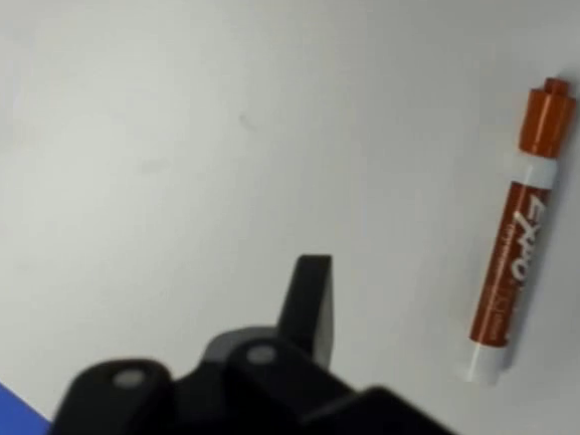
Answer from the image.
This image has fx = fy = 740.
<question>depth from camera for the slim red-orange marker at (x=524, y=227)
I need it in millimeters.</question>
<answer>266 millimeters.</answer>
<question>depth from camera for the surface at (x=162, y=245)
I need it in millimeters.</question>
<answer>311 millimeters.</answer>
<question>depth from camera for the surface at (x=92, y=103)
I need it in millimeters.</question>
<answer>303 millimeters.</answer>
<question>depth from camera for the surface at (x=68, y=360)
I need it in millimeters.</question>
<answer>332 millimeters.</answer>
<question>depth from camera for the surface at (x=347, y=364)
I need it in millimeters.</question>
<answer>305 millimeters.</answer>
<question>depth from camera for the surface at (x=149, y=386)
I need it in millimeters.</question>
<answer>109 millimeters.</answer>
